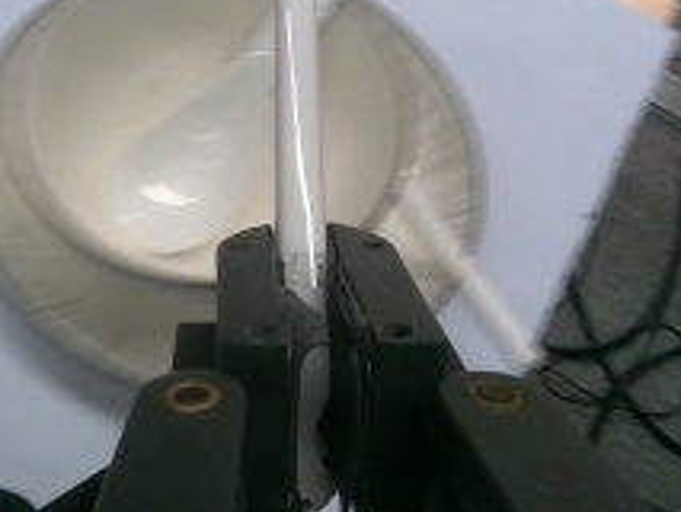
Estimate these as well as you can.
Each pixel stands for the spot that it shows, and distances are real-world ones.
<question>Compute the norm of the vector from the spot at pixel (609, 20) to the spot at pixel (71, 510).</question>
<answer>14.1 inches</answer>
<question>Find a bowl and give the pixel. Answer "absent" if you can't see it.</question>
<answer>(94, 68)</answer>
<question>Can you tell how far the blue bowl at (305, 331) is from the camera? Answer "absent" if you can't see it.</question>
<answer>absent</answer>
<question>depth from camera for the spot at pixel (567, 366)</question>
<answer>39.7 inches</answer>
